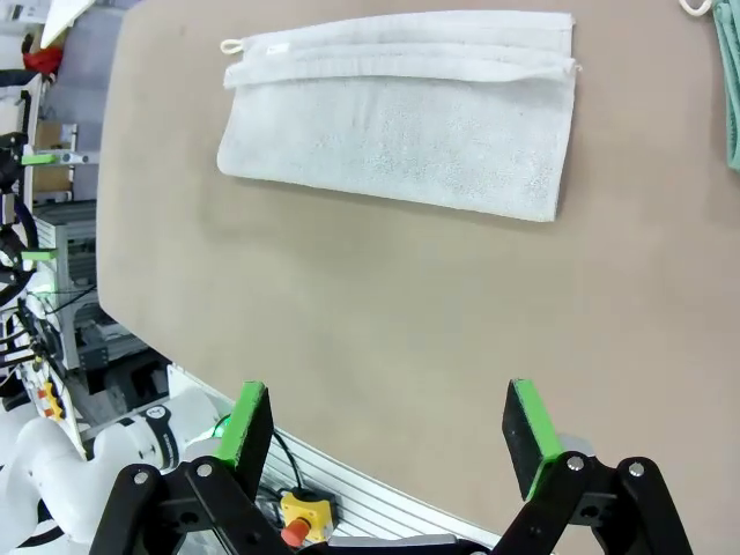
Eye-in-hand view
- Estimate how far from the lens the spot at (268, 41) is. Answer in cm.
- 40.2 cm
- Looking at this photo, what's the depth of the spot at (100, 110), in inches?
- 91.6 in
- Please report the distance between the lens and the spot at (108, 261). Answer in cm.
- 67.5 cm
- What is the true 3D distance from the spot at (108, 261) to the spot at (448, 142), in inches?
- 25.9 in
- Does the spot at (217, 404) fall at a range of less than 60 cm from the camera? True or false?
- false
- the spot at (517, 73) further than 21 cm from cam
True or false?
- true
